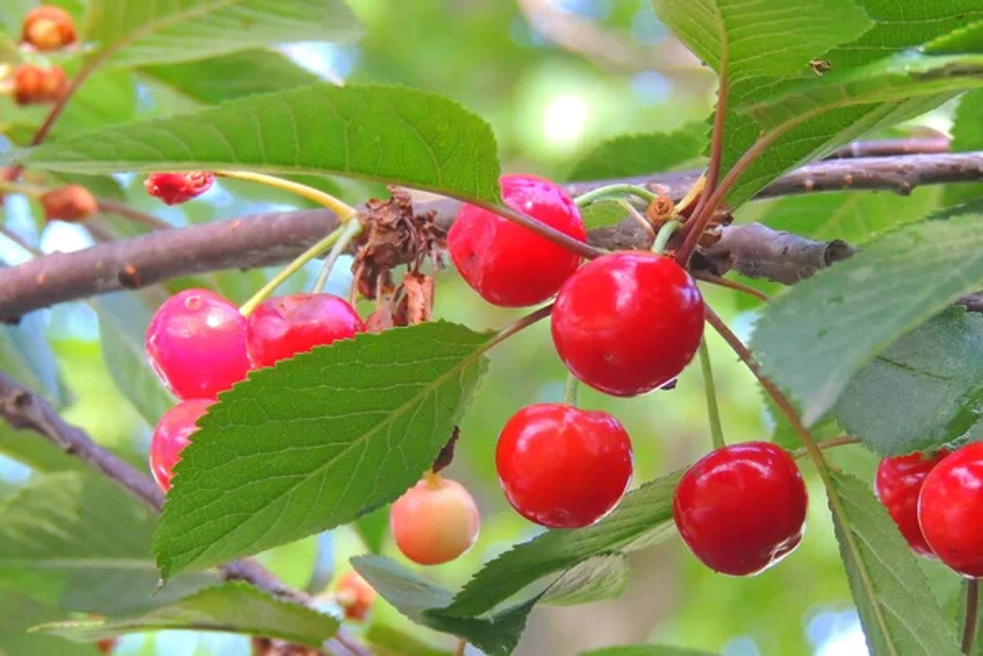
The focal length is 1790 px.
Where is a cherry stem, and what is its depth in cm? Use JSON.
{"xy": [297, 191], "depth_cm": 29.2}
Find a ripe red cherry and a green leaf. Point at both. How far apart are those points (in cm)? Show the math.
Ripe red cherry: at (628, 322), depth ≈ 22.8 cm
Green leaf: at (305, 143), depth ≈ 22.5 cm
Offset in the image plane ≈ 4.6 cm
Depth offset = 22.8 − 22.5 = 0.3 cm
Distance = √(offset in the image plane² + depth offset²) = √(4.6² + 0.3²) = 4.6 cm
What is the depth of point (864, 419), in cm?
25.4
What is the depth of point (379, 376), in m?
0.247
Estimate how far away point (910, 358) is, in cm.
25.1
